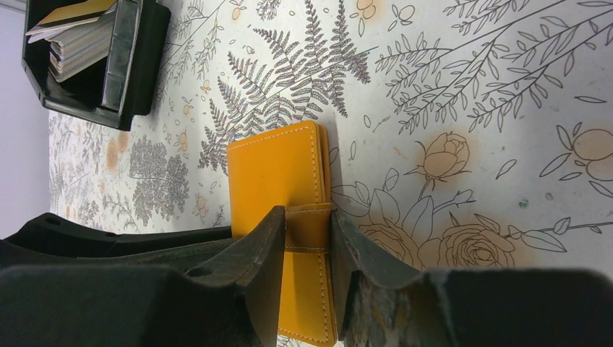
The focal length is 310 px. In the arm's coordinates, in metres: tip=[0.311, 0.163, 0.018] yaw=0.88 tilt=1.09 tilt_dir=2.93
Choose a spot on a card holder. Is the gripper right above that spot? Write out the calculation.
Card holder: pixel (280, 159)
Going straight down, the gripper lands at: (307, 215)
Offset right in the image ≈ -0.020 m
Offset up in the image ≈ 0.027 m
Image right, in the arm's axes = (cos(yaw), sin(yaw)) = (cos(0.88), sin(0.88)) = (0.637, 0.771)
Image up, in the arm's axes = (-sin(yaw), cos(yaw)) = (-0.771, 0.637)
Move = offset right × image right + offset up × image up = -0.020 × (0.637, 0.771) + 0.027 × (-0.771, 0.637) = (-0.034, 0.002) m
Target = tip + move = (0.311, 0.163) + (-0.034, 0.002) = (0.277, 0.165) m
Distance to move = √((-0.034)² + 0.002²) = 0.034 m
Lined up (within 0.02 m)? 0.034 ≥ 0.02, so no
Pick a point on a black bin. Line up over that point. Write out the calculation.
Black bin: pixel (105, 94)
Going straight down, the gripper lands at: (307, 215)
Offset right in the image ≈ -0.202 m
Offset up in the image ≈ 0.092 m
Image right, in the arm's axes = (cos(yaw), sin(yaw)) = (cos(0.88), sin(0.88)) = (0.637, 0.771)
Image up, in the arm's axes = (-sin(yaw), cos(yaw)) = (-0.771, 0.637)
Move = offset right × image right + offset up × image up = -0.202 × (0.637, 0.771) + 0.092 × (-0.771, 0.637) = (-0.200, -0.097) m
Target = tip + move = (0.311, 0.163) + (-0.200, -0.097) = (0.111, 0.066) m
Distance to move = √((-0.200)² + (-0.097)²) = 0.222 m
Lined up before the move (within 0.02 m)? 0.222 ≥ 0.02, so no
